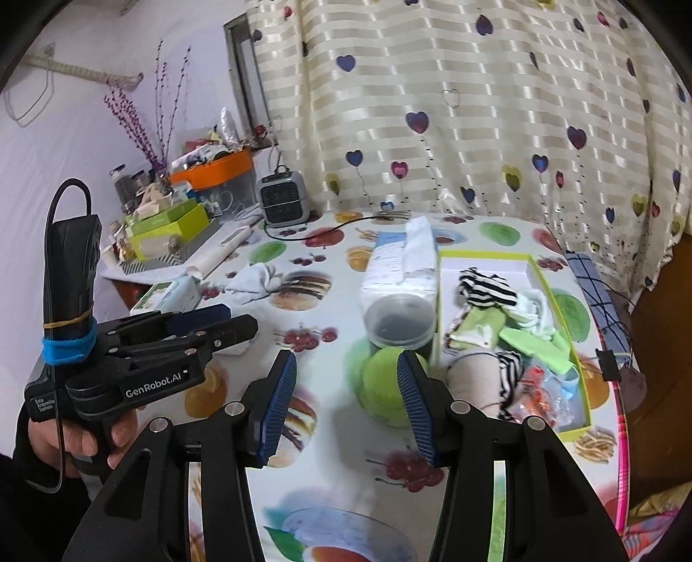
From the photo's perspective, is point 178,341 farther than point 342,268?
No

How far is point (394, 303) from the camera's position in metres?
0.26

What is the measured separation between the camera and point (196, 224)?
68.8cm

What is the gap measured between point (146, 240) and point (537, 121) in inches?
41.55

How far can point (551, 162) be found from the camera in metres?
0.45

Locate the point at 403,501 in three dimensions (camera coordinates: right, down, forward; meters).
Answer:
(0.048, 0.169, 0.159)

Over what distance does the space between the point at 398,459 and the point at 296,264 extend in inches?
14.59

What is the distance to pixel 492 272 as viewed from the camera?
0.36m

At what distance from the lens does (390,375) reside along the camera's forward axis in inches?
7.73

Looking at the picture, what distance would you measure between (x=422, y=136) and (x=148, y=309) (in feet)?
2.38

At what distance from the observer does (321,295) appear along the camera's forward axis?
1.289 ft

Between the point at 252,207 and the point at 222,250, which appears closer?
the point at 222,250

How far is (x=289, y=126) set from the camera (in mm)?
603

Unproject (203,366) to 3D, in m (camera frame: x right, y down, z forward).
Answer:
(-0.078, 0.042, 0.129)

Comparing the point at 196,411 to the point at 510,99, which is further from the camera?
the point at 510,99

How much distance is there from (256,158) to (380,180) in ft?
1.49

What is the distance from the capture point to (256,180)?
876mm

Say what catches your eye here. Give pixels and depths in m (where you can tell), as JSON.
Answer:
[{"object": "striped sock", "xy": [486, 292], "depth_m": 0.244}, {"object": "tissue pack", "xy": [398, 267], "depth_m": 0.292}, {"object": "green ball", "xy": [382, 385], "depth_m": 0.192}, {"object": "green cloth", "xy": [534, 348], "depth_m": 0.199}, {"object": "white cloth", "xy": [536, 309], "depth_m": 0.236}, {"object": "clear tub", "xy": [398, 320]}]
